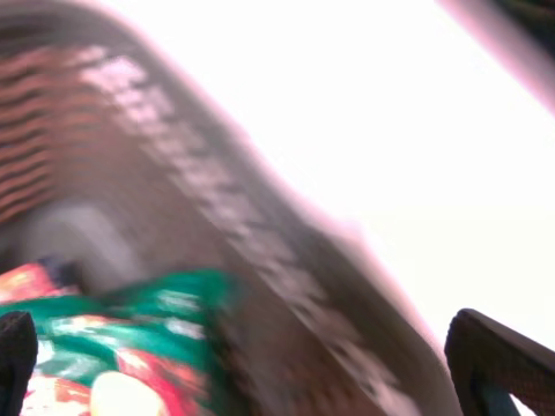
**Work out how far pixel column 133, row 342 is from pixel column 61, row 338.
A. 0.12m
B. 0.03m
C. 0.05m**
C. 0.05m

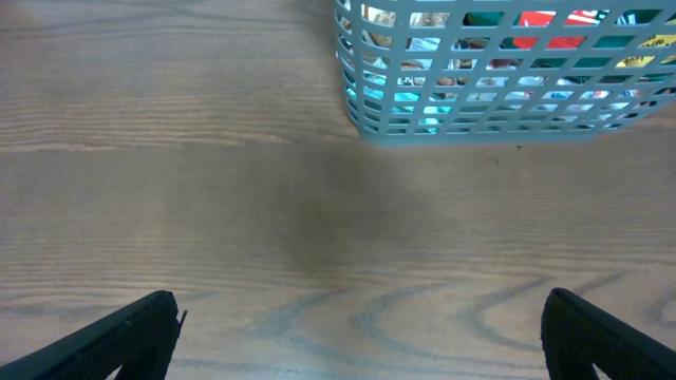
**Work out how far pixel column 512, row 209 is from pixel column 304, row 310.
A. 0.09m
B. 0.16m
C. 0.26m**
C. 0.26m

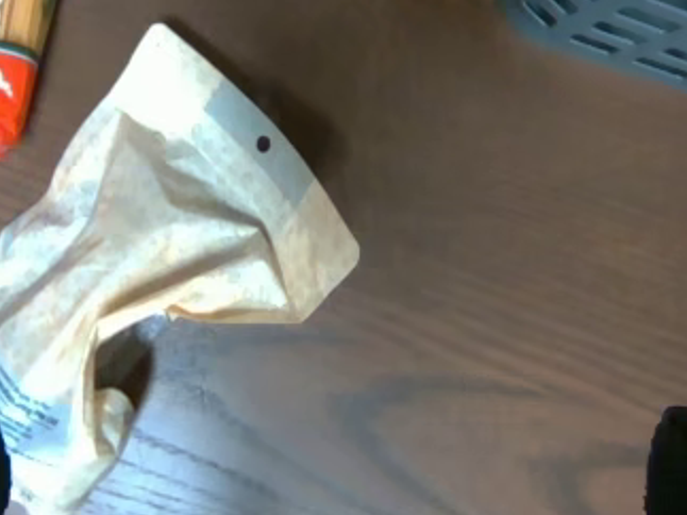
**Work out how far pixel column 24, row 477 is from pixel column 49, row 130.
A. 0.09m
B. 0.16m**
B. 0.16m

